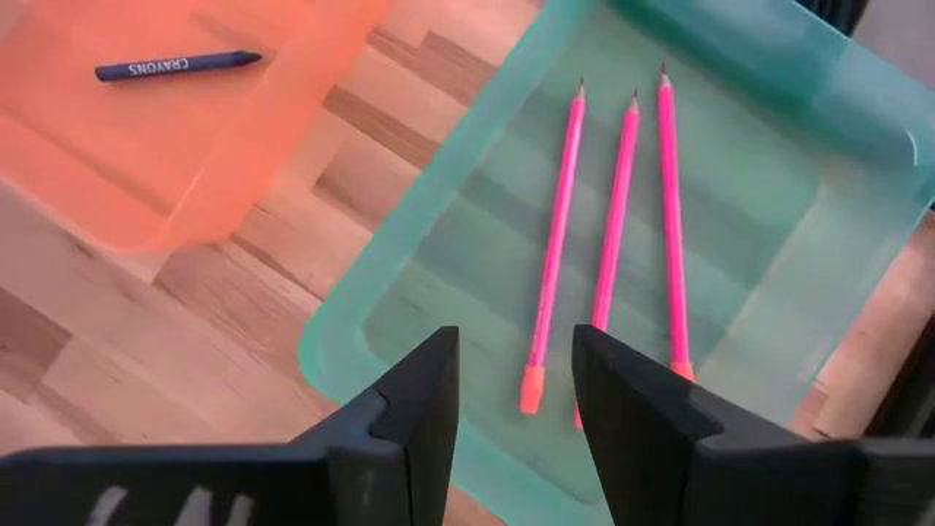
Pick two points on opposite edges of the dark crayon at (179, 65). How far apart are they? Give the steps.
Physical size ≈ 9.0 cm
Endpoints: (95, 75), (262, 56)
Size in the image = √((262 − 95)² + (75 − 56)²) = 168 px
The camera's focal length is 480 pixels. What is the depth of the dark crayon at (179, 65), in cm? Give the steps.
Distance = focal length × physical size ÷ size in the image = 480 × 9.0 ÷ 168 = 25.7 cm
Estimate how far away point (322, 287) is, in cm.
26.1
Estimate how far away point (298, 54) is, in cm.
21.5
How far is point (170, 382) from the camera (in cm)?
25.6
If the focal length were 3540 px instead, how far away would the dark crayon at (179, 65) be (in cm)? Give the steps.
Distance = focal length × physical size ÷ size in the image = 3540 × 9.0 ÷ 168 = 189.6 cm
